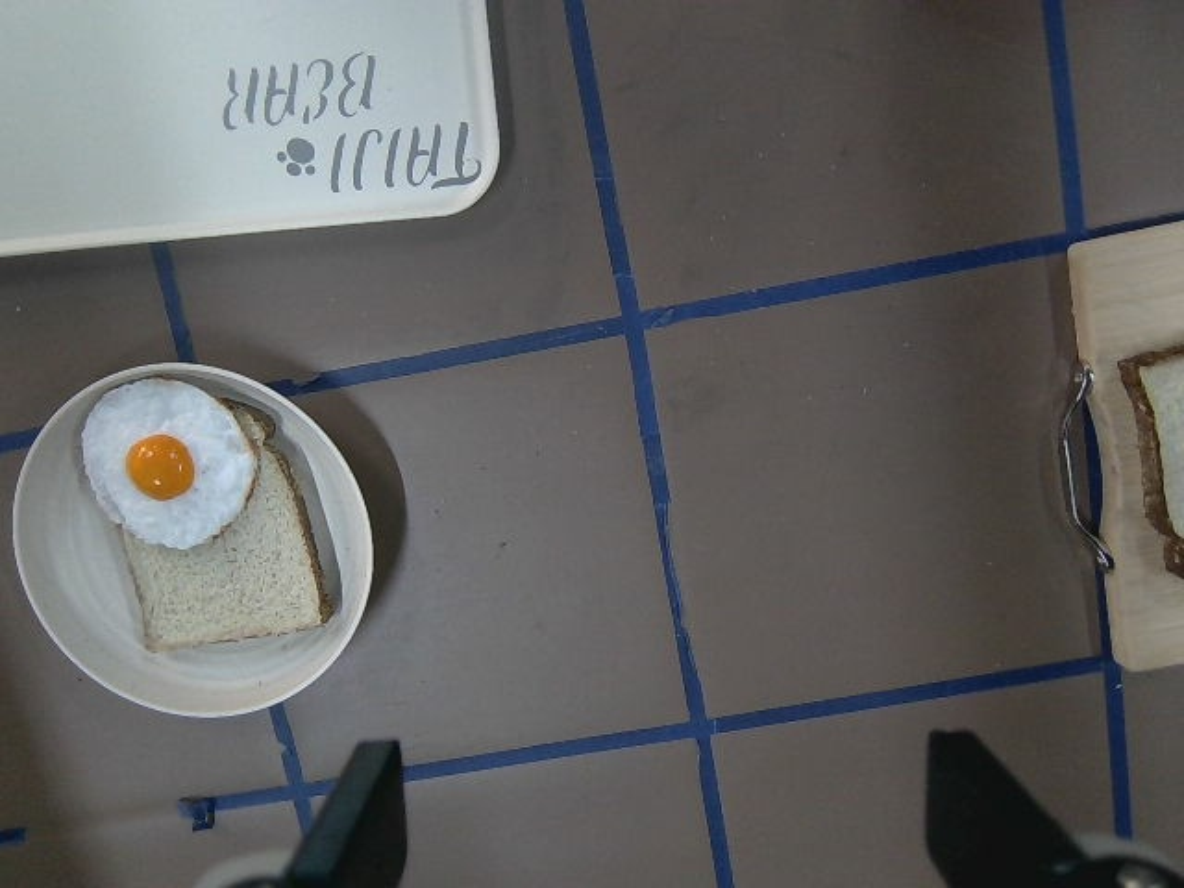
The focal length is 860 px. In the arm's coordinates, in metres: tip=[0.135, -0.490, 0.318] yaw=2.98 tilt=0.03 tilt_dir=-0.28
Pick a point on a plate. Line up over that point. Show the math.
Plate: at (76, 574)
Spot straight below the gripper: (636, 486)
Gap right in the picture ≈ -0.318 m
Gap up in the picture ≈ -0.045 m
Picture right, in the arm's axes = (cos(yaw), sin(yaw)) = (cos(2.98), sin(2.98)) = (-0.987, 0.161)
Picture up, in the arm's axes = (-sin(yaw), cos(yaw)) = (-0.161, -0.987)
Move = gap right · picture right + gap up · picture up = -0.318 · (-0.987, 0.161) + (-0.045) · (-0.161, -0.987) = (0.321, -0.007) m
New position = tip + move = (0.135, -0.490) + (0.321, -0.007) = (0.456, -0.497) m
Length of the move = √(0.321² + (-0.007)²) = 0.321 m
Lined up to begin with (within 0.02 m)? 0.321 ≥ 0.02, so no
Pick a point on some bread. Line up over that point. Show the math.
Bread: at (248, 583)
Spot straight below the gripper: (636, 486)
Gap right in the picture ≈ -0.216 m
Gap up in the picture ≈ -0.049 m
Picture right, in the arm's axes = (cos(yaw), sin(yaw)) = (cos(2.98), sin(2.98)) = (-0.987, 0.161)
Picture up, in the arm's axes = (-sin(yaw), cos(yaw)) = (-0.161, -0.987)
Move = gap right · picture right + gap up · picture up = -0.216 · (-0.987, 0.161) + (-0.049) · (-0.161, -0.987) = (0.221, 0.014) m
New position = tip + move = (0.135, -0.490) + (0.221, 0.014) = (0.356, -0.476) m
Length of the move = √(0.221² + 0.014²) = 0.221 m
Lined up to begin with (within 0.02 m)? 0.221 ≥ 0.02, so no
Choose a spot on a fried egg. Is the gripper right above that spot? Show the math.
Fried egg: at (167, 452)
Spot straight below the gripper: (636, 486)
Gap right in the picture ≈ -0.247 m
Gap up in the picture ≈ 0.027 m
Picture right, in the arm's axes = (cos(yaw), sin(yaw)) = (cos(2.98), sin(2.98)) = (-0.987, 0.161)
Picture up, in the arm's axes = (-sin(yaw), cos(yaw)) = (-0.161, -0.987)
Move = gap right · picture right + gap up · picture up = -0.247 · (-0.987, 0.161) + 0.027 · (-0.161, -0.987) = (0.239, -0.066) m
New position = tip + move = (0.135, -0.490) + (0.239, -0.066) = (0.374, -0.556) m
Length of the move = √(0.239² + (-0.066)²) = 0.248 m
Lined up (within 0.02 m)? 0.248 ≥ 0.02, so no
